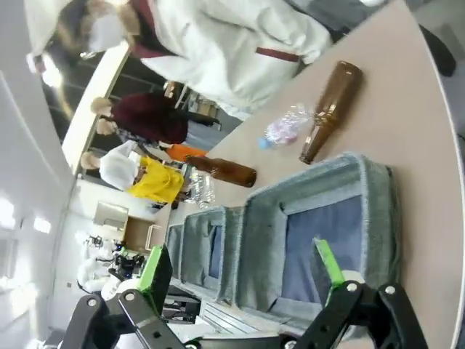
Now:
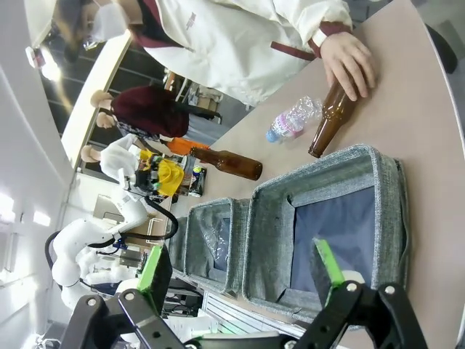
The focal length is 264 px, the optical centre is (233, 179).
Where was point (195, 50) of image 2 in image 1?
[189, 59]
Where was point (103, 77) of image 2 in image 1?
[104, 84]
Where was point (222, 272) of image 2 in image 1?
[217, 280]
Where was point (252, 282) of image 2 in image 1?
[244, 291]
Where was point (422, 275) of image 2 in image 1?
[414, 286]
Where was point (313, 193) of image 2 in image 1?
[305, 201]
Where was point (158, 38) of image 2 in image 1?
[155, 48]
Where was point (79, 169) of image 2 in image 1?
[80, 175]
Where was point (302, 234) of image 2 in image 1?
[294, 242]
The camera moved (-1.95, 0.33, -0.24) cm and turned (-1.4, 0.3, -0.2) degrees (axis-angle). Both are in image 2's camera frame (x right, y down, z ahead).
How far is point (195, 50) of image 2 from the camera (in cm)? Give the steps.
Match in image 1: (189, 59)
Lens distortion: too large to triangulate
Depth by eye ≈ 71.1 cm
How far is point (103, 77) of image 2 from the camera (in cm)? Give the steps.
Match in image 1: (104, 84)
Lens distortion: too large to triangulate
Depth by eye ≈ 472.1 cm
